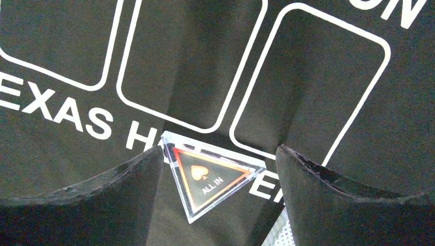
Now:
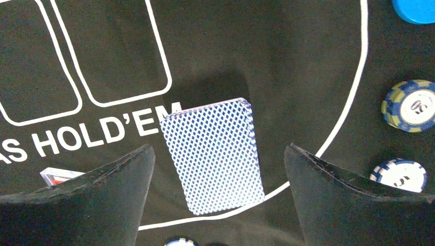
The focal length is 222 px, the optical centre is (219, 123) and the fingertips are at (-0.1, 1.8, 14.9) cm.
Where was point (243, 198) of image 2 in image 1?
out of view
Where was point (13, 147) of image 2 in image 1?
[101, 120]
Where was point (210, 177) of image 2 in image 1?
out of view
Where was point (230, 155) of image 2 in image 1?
out of view
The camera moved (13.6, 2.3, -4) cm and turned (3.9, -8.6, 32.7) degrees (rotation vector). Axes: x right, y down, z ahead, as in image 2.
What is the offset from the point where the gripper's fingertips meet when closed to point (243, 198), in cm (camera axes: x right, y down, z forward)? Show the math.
Same point in image 1: out of view, so can't triangulate
Depth by eye ≈ 18.3 cm
Right of the camera = (x - centre x) * depth / focal length = (243 - 219) * 18.3 / 222 = 2.0 cm
Down from the camera = (y - centre y) * depth / focal length = (198 - 123) * 18.3 / 222 = 6.2 cm
From the fingertips = (right, down, depth) - fingertips = (2.0, 6.2, 18.3) - (-0.1, 1.8, 14.9) = (2.1, 4.4, 3.4) cm
Would the fingertips close on that exact spot? no
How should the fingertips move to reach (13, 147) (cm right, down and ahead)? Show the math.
Same point in image 1: (101, 120)
Lens distortion: small
Corrected for the turn = (101, 120) rotated by (-3.9, 8.6, -32.7) degrees = (158, 186)
Parallax in x = 158 - 13 = 145 px
Pixels from centre = 158 - 219 = -61 px
Depth = (focal length * move right - pixels from centre * move ahead) / parallax = (222 * 13.6 - (-61) * (-4)) / 145 = (3019.2 - 244) / 145 = 2775.2 / 145 = 19.1 cm
Right of the camera ≈ -18.0 cm
Down from the camera ≈ 2.2 cm
From the fingertips = (right, down, depth) - fingertips = (-18.0, 2.2, 19.1) - (-0.1, 1.8, 14.9) = (-17.9, 0.4, 4.2) cm
Would the fingertips close on that exact spot? no
